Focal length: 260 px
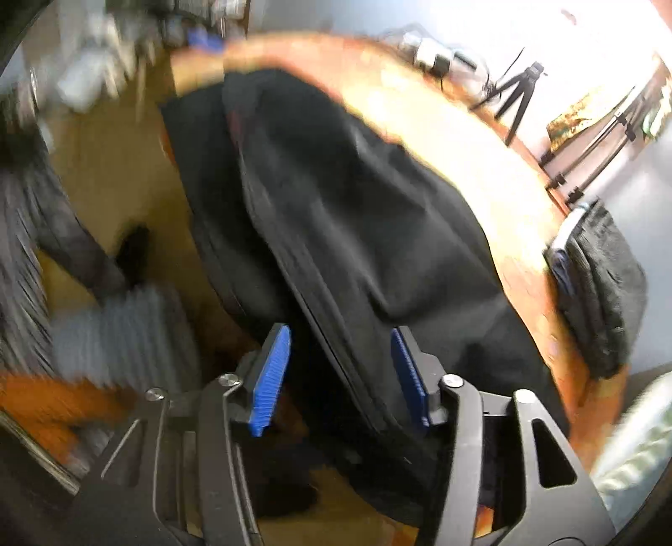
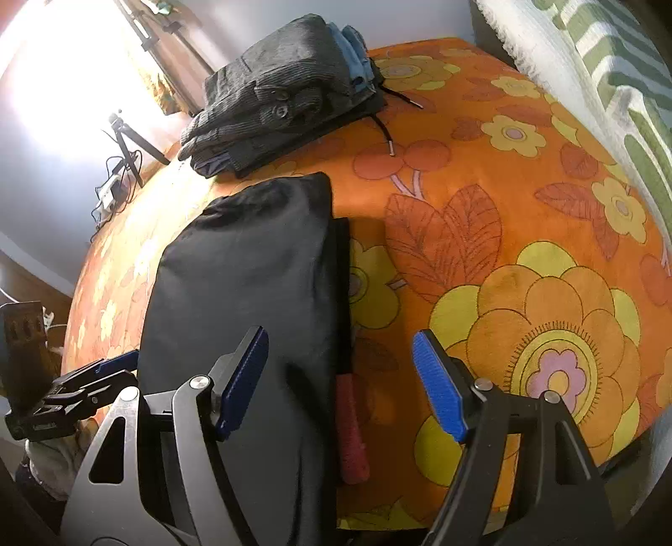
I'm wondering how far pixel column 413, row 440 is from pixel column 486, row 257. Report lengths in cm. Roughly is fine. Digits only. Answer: 12
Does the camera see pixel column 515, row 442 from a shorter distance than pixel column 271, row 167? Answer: yep
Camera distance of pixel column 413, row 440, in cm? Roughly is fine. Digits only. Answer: 11
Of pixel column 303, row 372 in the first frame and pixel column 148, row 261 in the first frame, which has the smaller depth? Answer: pixel column 303, row 372 in the first frame
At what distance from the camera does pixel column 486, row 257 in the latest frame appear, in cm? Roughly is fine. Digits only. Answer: 14
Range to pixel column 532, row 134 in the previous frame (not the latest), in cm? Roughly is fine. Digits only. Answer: 42
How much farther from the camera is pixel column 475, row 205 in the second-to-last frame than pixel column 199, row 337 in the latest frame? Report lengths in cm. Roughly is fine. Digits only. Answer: 15
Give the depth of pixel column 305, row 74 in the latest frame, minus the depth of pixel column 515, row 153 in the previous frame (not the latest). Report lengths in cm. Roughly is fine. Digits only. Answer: -24
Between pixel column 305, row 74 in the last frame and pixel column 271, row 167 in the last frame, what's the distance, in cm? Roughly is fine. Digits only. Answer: 11
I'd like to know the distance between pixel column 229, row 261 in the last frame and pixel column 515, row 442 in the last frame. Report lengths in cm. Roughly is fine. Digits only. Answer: 21
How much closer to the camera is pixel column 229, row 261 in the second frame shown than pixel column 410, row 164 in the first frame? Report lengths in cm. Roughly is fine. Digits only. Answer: 11
